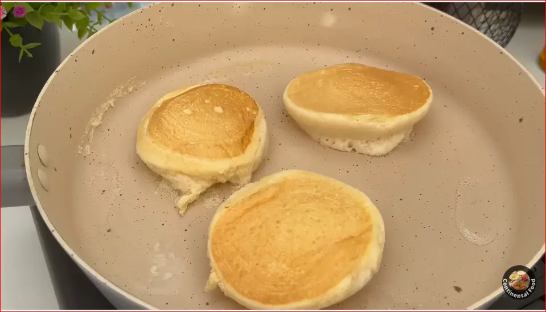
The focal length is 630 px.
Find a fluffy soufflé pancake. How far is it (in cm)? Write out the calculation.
Pixel: (291, 239)
Edges: (214, 262), (370, 216)
Apparent size = √((370 − 214)² + (262 − 216)²) = 163 px
Real size ≈ 8.7 cm
Depth = focal length × real size ÷ apparent size = 630 × 8.7 ÷ 163 = 33.6 cm
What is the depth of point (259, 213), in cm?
34.7
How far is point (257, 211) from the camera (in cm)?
34.8
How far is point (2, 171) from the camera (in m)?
0.364
